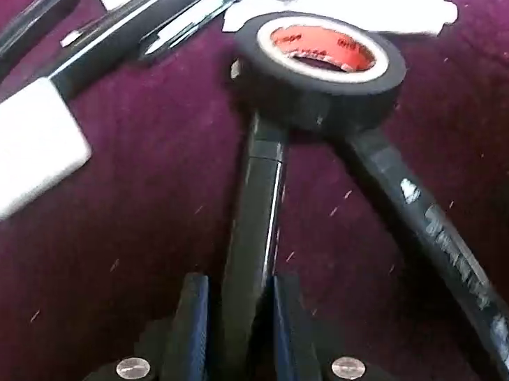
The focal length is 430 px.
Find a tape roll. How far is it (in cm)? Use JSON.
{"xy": [320, 76], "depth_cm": 13.7}
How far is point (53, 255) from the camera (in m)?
0.135
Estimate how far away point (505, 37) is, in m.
0.191
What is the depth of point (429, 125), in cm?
16.3
